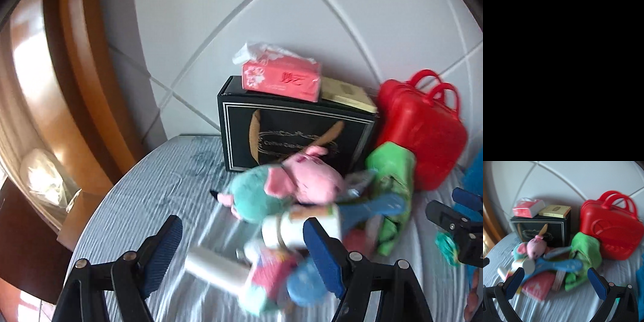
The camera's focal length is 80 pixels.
| depth to the red case seen at (612, 234) (cm) | 22.6 |
| the pink packet seen at (538, 287) distance from lens (cm) | 21.0 |
| viewer distance to pixel (534, 299) (cm) | 21.2 |
| depth of pixel (512, 260) (cm) | 33.3 |
| foreground pick, the yellowish book seen at (555, 211) vs pixel (500, 241) | yellowish book seen at (555, 211) |
| the green cloth bag seen at (583, 250) z-depth (cm) | 25.3 |
